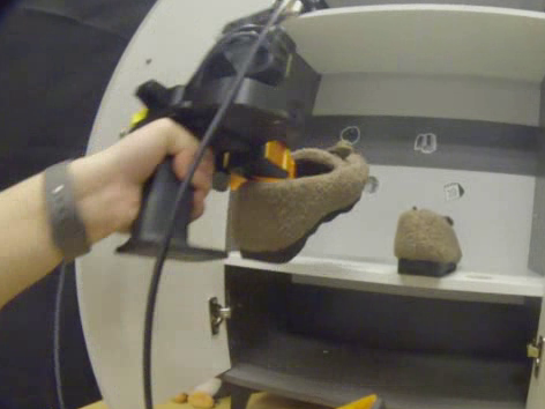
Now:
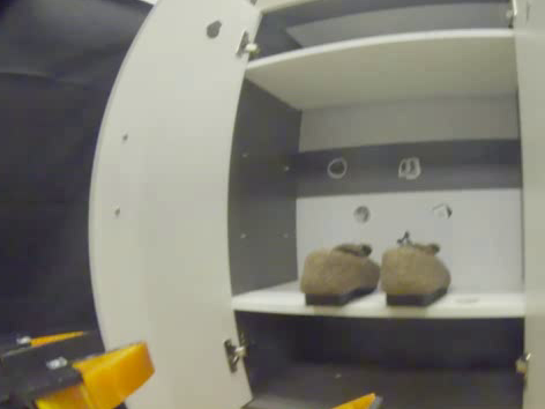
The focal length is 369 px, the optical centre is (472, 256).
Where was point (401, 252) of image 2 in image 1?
[421, 215]
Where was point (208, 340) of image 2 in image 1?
[192, 296]
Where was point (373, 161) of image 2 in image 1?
[388, 133]
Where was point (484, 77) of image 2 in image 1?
[517, 61]
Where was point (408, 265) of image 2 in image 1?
[428, 229]
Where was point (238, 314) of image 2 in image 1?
[229, 271]
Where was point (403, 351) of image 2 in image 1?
[399, 330]
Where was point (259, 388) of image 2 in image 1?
[239, 357]
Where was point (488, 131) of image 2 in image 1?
[510, 115]
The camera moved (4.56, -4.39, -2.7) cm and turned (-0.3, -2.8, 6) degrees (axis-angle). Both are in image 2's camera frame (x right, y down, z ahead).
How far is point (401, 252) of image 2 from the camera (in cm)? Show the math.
Match in image 1: (421, 215)
Lens distortion: small
Without the rotation = (421, 215) rotated by (0.3, 2.8, -6) degrees = (435, 218)
Disparity in x = 435 - 401 = 34 px
Pixels from centre = 435 - 472 = -37 px
Depth = (focal length × move right - pixels from centre × move ahead) / disparity = (369 × 4.56 - (-37) × (-2.7)) / 34 = (1682.64 - 99.9) / 34 = 1582.74 / 34 = 46.6 cm
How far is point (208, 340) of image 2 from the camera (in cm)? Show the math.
Match in image 1: (192, 296)
Lens distortion: too large to triangulate
Estimated depth ≈ 42.1 cm
